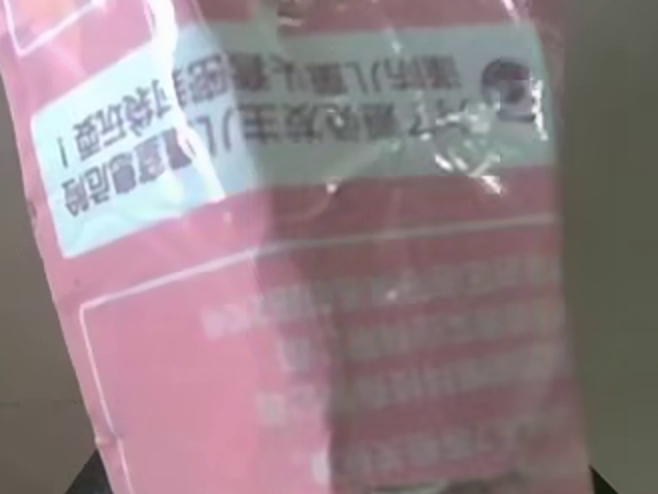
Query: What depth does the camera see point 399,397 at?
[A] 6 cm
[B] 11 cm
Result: [A]
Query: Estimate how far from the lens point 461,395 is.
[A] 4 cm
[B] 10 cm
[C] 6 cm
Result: [C]
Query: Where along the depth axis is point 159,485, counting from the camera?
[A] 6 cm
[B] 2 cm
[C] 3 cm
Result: [A]
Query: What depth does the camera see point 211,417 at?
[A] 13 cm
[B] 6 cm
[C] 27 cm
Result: [B]
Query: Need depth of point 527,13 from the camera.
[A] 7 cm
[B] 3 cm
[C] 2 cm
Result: [A]
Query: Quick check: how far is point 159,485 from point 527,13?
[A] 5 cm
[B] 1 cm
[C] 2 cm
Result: [A]
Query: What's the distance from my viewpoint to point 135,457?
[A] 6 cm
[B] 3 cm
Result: [A]
